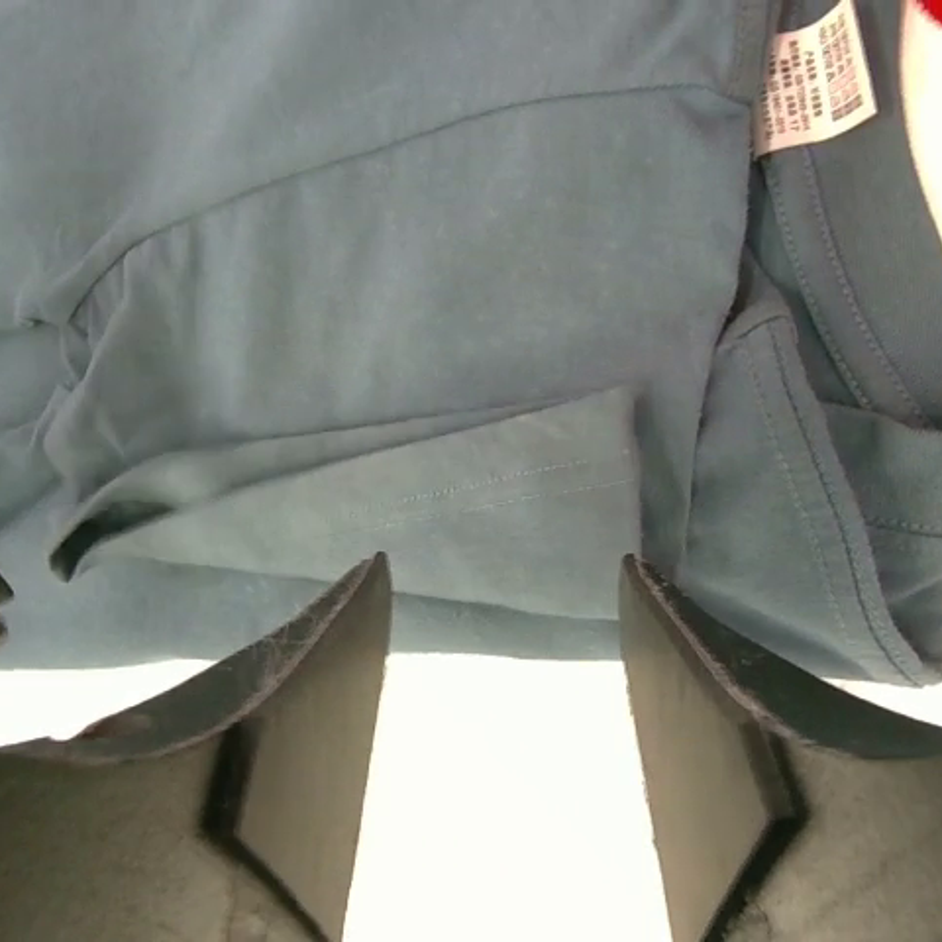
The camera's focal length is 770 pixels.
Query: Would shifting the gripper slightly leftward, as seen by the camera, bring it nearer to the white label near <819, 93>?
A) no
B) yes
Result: A)
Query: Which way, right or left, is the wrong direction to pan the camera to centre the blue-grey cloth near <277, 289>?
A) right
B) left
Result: A)
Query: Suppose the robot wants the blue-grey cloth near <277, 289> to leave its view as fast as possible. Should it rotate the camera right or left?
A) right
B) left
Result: A)
